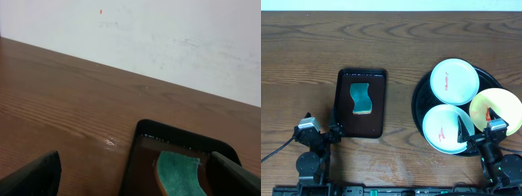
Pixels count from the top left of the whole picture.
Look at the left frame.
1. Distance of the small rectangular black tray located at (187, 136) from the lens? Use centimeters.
approximately 33.6 cm
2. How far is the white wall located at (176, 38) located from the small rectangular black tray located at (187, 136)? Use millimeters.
approximately 333 mm
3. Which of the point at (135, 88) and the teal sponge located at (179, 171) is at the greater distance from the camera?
the point at (135, 88)
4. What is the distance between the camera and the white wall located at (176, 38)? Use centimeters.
approximately 54.3 cm
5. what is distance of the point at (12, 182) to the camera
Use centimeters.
approximately 6.1 cm
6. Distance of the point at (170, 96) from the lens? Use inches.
approximately 20.7 in
